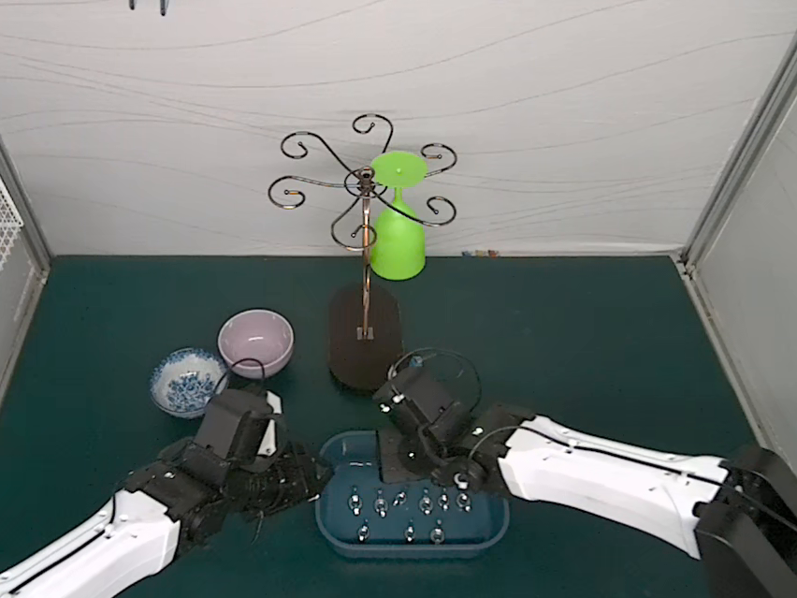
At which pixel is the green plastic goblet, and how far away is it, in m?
(398, 242), 0.949 m
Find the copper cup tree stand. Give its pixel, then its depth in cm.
(366, 327), 109.1 cm
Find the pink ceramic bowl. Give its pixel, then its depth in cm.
(253, 342), 107.0 cm
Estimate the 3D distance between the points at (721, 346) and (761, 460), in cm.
76.1
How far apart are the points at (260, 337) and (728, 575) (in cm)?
73.9
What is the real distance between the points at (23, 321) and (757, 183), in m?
1.25
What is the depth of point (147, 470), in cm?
62.7
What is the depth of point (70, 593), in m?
0.49
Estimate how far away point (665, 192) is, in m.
1.17
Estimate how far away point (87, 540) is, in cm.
52.9
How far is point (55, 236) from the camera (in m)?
1.22
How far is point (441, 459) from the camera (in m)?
0.68
